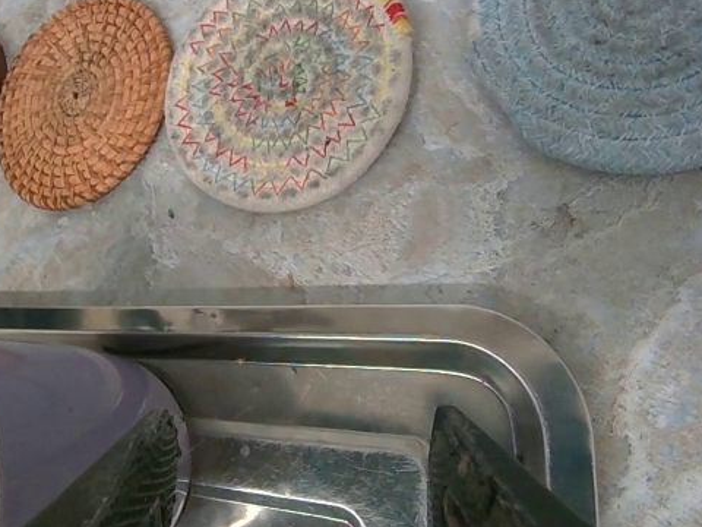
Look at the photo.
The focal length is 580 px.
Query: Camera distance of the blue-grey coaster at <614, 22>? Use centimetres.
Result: About 17.1 centimeters.
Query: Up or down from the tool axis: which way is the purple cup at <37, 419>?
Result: Down.
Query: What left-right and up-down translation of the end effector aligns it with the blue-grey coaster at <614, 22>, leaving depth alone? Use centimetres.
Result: 9.4 centimeters right, 5.4 centimeters up.
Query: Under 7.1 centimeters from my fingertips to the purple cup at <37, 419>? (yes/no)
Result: No.
